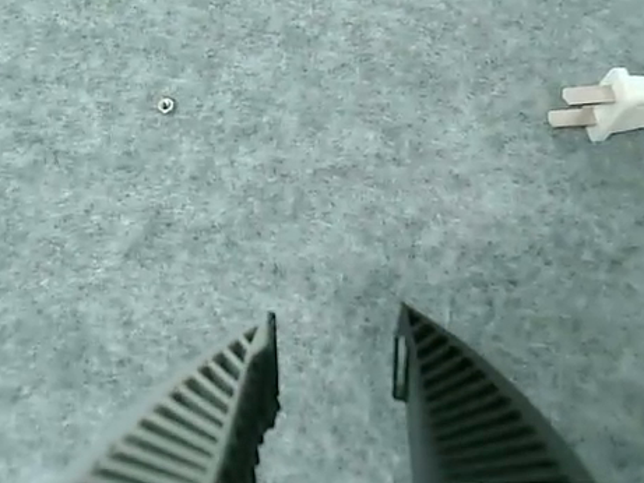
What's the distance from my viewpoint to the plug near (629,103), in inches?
Approximately 7.1 inches.
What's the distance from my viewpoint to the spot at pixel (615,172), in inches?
Approximately 7.8 inches.
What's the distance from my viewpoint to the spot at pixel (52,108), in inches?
Approximately 8.6 inches.
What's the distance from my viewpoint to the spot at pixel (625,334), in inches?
Approximately 7.2 inches.
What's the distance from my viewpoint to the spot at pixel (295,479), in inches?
Approximately 7.0 inches.
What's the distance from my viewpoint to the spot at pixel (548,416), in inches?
Approximately 7.1 inches.
